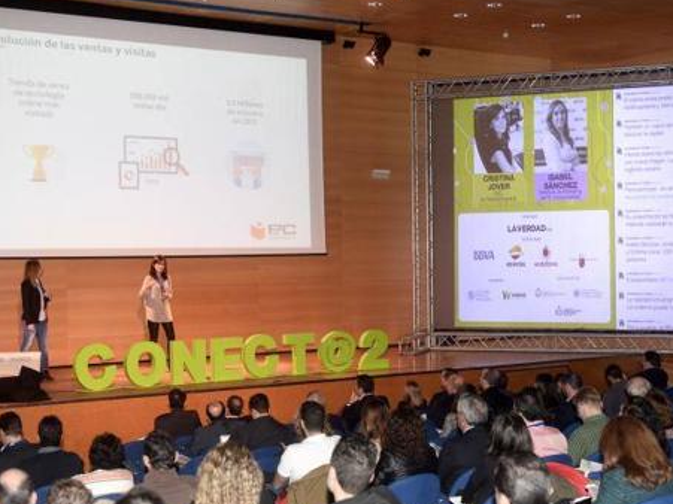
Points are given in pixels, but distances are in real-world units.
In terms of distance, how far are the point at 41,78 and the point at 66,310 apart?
2825mm

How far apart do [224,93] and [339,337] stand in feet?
12.3

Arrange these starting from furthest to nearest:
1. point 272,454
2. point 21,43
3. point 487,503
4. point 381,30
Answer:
point 381,30
point 21,43
point 272,454
point 487,503

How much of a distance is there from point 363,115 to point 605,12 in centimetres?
374

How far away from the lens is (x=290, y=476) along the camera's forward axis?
563 centimetres

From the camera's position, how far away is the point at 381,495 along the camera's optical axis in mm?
3874

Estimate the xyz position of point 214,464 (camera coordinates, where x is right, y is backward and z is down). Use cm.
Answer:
(-43, -369, 75)

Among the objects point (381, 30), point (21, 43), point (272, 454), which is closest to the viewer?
point (272, 454)

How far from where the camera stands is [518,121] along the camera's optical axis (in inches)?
520

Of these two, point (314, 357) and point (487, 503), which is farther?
point (314, 357)

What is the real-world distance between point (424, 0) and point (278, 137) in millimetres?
2665

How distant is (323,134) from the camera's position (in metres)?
14.7

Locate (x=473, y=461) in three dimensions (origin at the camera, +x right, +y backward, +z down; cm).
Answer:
(76, -576, 117)

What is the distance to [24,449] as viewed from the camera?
22.1 ft

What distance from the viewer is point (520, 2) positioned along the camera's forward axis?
500 inches

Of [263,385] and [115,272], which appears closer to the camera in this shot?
[263,385]

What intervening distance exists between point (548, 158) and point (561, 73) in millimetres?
1075

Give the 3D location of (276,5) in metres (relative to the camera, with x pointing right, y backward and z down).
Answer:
(-0.73, -12.78, -3.04)

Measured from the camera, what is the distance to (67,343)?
1280cm

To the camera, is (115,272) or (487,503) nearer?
(487,503)

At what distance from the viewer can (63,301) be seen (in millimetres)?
12772

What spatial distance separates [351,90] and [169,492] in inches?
420

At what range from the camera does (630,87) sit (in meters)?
12.8
